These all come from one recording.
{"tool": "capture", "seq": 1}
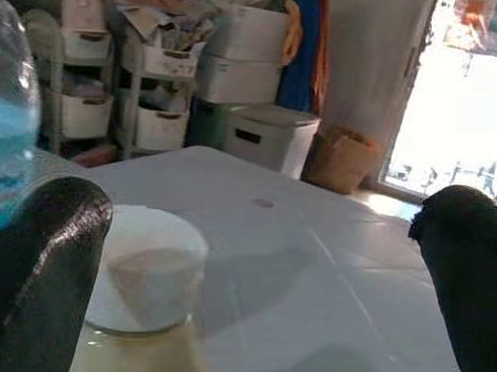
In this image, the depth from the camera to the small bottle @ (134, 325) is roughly 4.7 inches.
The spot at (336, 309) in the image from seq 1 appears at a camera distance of 15.8 inches.
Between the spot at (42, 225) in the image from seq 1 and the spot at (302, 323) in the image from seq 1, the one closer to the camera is the spot at (42, 225) in the image from seq 1.
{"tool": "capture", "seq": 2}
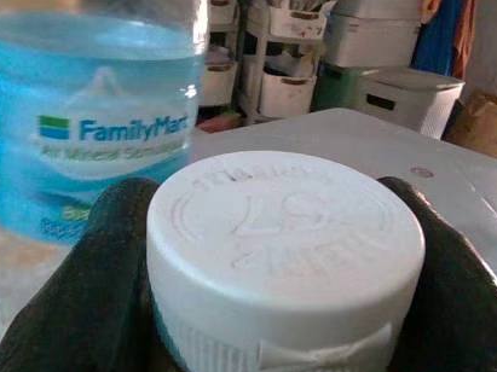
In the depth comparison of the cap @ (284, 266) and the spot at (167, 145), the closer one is the cap @ (284, 266).
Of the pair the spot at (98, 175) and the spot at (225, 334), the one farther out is the spot at (98, 175).
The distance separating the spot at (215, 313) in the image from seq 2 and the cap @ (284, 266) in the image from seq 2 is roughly 0.4 inches.
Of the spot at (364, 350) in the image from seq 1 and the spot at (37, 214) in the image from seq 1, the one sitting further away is the spot at (364, 350) in the image from seq 1.
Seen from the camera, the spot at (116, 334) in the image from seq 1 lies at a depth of 4.7 inches.
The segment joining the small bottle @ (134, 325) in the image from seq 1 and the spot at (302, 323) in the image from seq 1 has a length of 10.6 inches.
